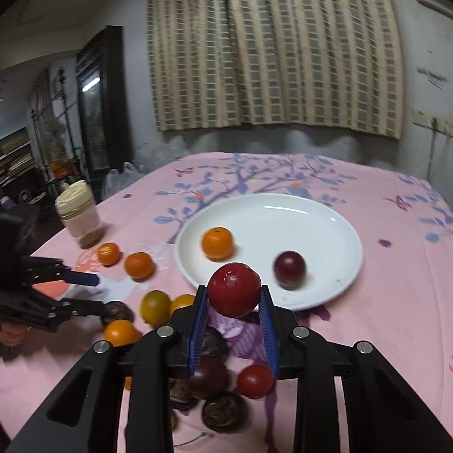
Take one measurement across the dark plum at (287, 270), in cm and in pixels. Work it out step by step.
Actual size ≈ 3.6 cm
Opposite edges: (274, 272), (306, 269)
Size in pixels = √((306 - 274)² + (272 - 269)²) = 32 px
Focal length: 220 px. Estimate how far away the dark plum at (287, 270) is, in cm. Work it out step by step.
Depth = focal length × actual size / size in pixels = 220 × 3.6 / 32 = 24.8 cm
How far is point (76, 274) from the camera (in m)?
0.227
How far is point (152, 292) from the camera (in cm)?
22.3
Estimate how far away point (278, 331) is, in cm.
7.6
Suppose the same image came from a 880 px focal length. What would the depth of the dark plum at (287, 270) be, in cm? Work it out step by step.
Depth = focal length × actual size / size in pixels = 880 × 3.6 / 32 = 99.0 cm
